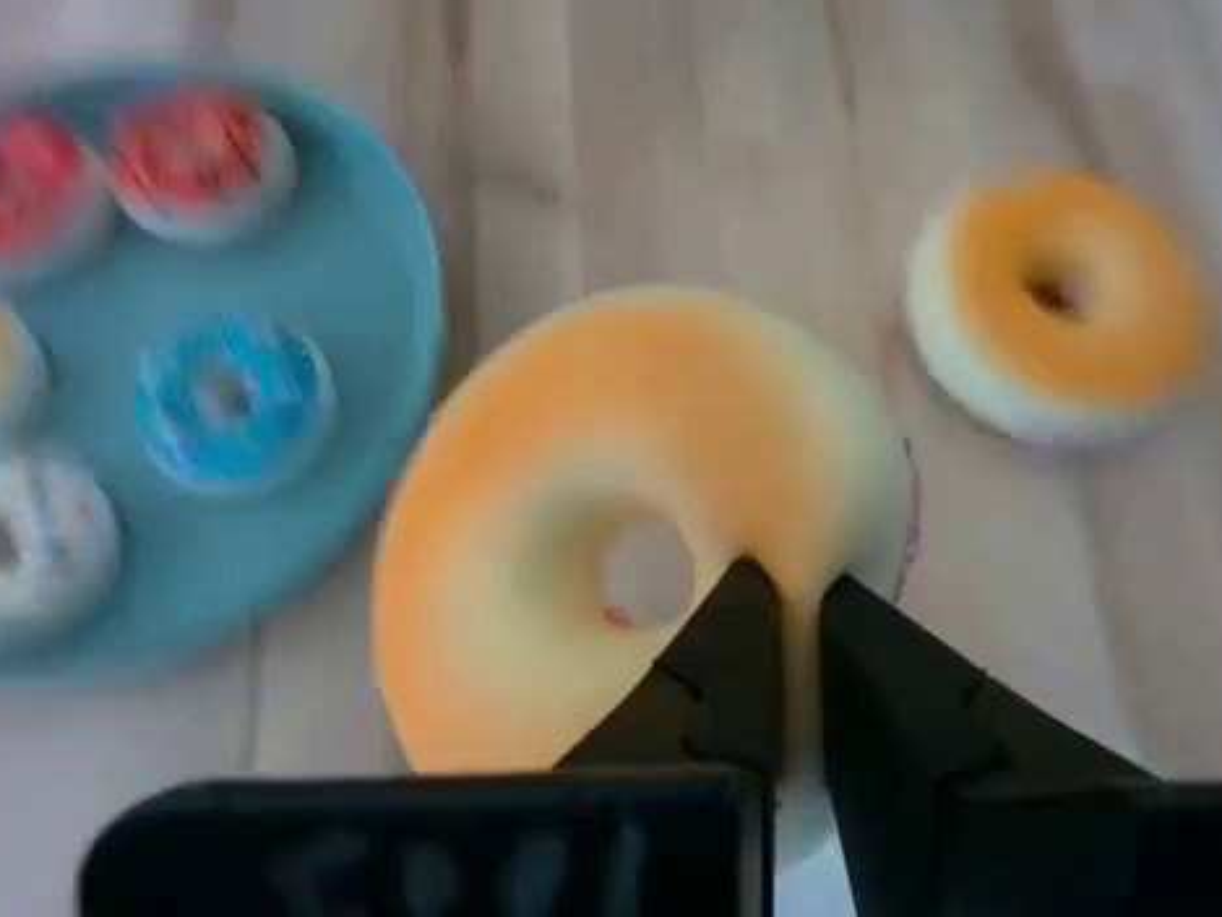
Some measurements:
is the orange donut near (1051, 303) over 10 centimetres wide
Return a boolean.
false

hey which is further back, the teal plate or the white-iced donut near (3, 543)
Reply in plain English.
Seen from the camera, of the teal plate and the white-iced donut near (3, 543) the further one is the teal plate.

Say the depth of the orange donut near (1051, 303). Reply in plain English.
The orange donut near (1051, 303) is at a depth of 23.0 centimetres.

